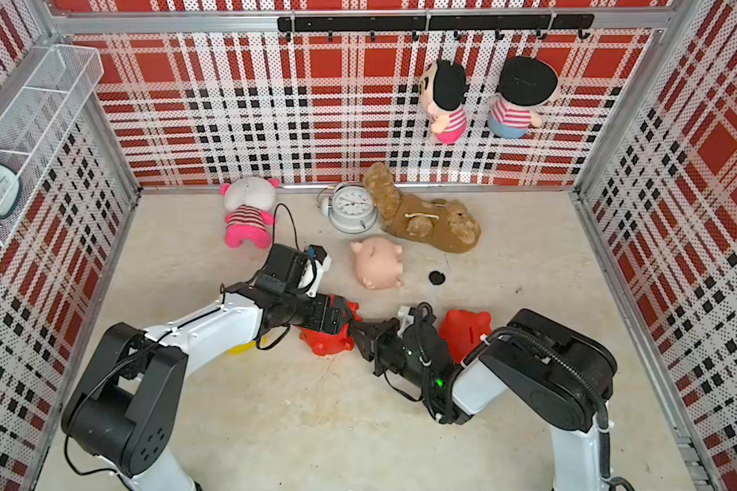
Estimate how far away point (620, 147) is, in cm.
112.6
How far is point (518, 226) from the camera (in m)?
1.18
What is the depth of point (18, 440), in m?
0.84
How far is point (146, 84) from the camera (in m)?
1.04
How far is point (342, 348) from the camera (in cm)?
91.2
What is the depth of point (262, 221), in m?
1.10
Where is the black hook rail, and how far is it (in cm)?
(535, 25), 91.5 cm
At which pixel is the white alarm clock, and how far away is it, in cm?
(349, 208), 114.2 cm
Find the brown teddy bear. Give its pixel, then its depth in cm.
(441, 224), 104.1 cm
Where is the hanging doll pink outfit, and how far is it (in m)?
(444, 84), 0.954 m
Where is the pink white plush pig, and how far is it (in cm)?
(248, 219), 107.8 cm
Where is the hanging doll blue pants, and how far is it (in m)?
(525, 83), 0.940 m
